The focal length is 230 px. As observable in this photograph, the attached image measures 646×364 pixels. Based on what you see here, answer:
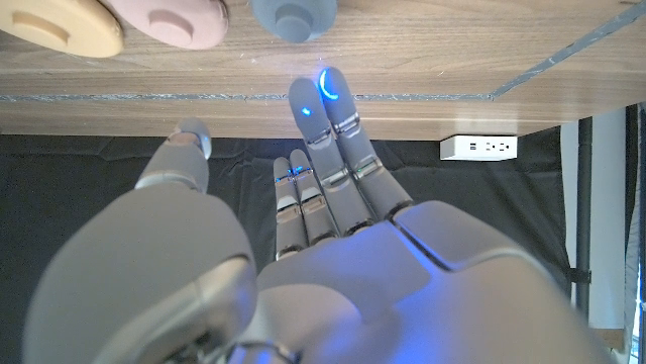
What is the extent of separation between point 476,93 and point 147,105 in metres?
0.51

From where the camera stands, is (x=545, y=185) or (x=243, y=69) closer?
(x=243, y=69)

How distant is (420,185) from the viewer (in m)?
0.58

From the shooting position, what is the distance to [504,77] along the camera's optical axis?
0.860 ft

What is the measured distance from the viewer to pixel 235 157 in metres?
0.60

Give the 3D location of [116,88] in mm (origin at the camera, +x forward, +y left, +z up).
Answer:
(320, 286, 129)

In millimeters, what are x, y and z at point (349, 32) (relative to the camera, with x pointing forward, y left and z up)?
(197, -28, 124)

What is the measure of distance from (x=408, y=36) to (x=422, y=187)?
0.44m

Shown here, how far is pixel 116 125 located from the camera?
51.8 cm

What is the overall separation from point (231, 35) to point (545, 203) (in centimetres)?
69.7

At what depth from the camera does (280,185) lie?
0.503 feet

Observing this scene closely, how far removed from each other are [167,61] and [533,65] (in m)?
0.39

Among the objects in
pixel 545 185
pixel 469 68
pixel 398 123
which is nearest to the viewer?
pixel 469 68

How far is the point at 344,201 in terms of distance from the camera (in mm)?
108

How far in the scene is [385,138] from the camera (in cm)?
55.4

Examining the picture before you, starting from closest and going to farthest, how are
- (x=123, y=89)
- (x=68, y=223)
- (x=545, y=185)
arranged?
1. (x=123, y=89)
2. (x=545, y=185)
3. (x=68, y=223)

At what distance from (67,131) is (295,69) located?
0.71 meters

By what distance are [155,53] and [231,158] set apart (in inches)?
14.90

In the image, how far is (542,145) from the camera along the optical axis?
517 mm

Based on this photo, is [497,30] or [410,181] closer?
[497,30]

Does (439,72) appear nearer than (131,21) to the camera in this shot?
No

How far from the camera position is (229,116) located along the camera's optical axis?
0.43 metres

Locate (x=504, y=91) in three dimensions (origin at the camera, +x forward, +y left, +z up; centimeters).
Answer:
(29.8, -24.6, 11.6)
